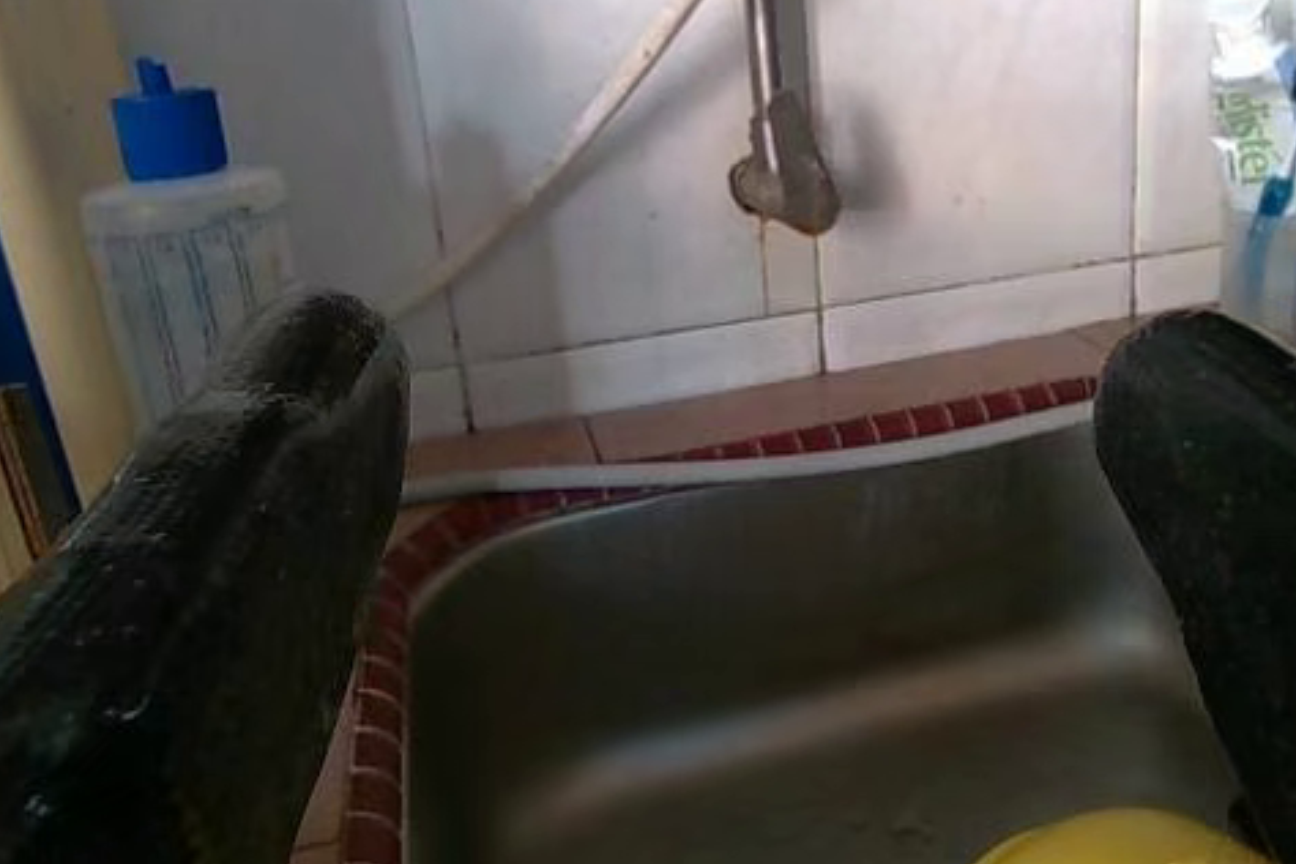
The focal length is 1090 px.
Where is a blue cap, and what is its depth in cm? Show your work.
Pixel: (168, 129)
Endpoints: (156, 61), (177, 177)
Size in pixels = sqrt((177 - 156)**2 + (177 - 61)**2) = 118 px
Physical size ~ 3.7 cm
Depth = focal length * physical size / size in pixels = 1090 * 3.7 / 118 = 34.2 cm
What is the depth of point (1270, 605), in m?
0.077
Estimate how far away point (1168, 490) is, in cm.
9.1
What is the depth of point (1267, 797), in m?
0.077
